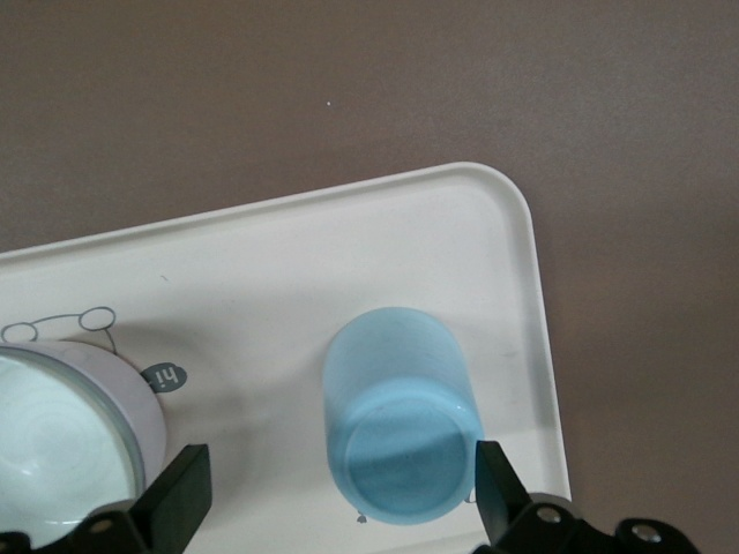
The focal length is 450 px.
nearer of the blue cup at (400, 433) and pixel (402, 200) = the blue cup at (400, 433)
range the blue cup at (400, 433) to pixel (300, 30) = 7.4 in
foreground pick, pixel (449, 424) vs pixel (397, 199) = pixel (449, 424)
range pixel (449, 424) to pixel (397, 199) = 4.6 in
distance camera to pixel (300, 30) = 8.4 in
